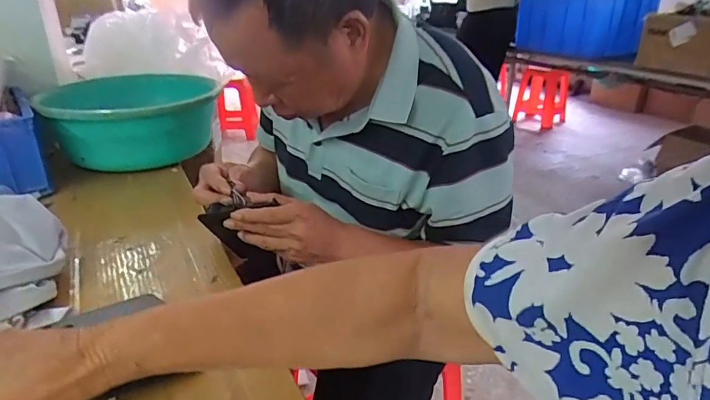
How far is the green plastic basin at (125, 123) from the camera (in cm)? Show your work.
Opposite edges: (31, 104), (221, 88)
Actual size ≈ 40.9 cm
Size in the image = √((221 - 31)² + (104 - 88)²) = 191 px
Focal length ≈ 470 px
Distance from the camera = focal length × actual size / size in the image = 470 × 40.9 / 191 = 100.6 cm
